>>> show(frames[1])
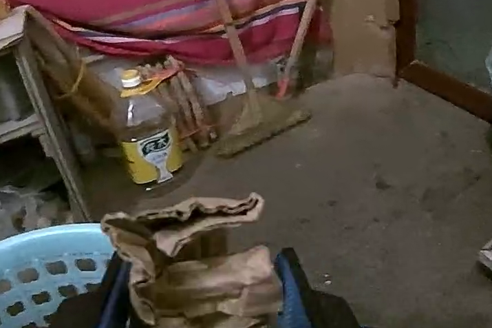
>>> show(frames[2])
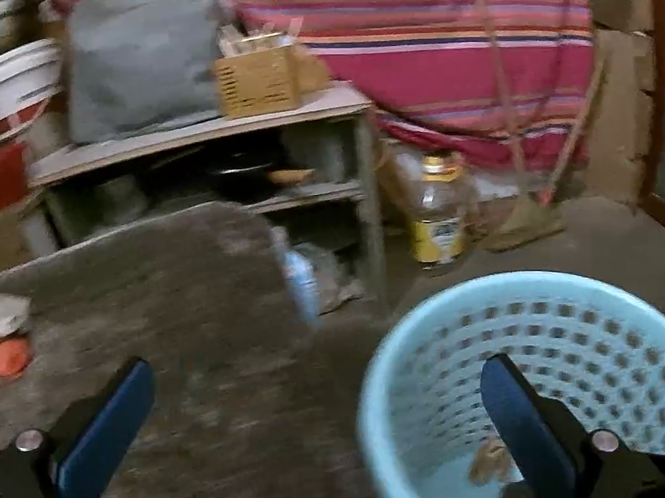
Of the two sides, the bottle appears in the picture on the right.
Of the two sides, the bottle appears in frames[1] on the left.
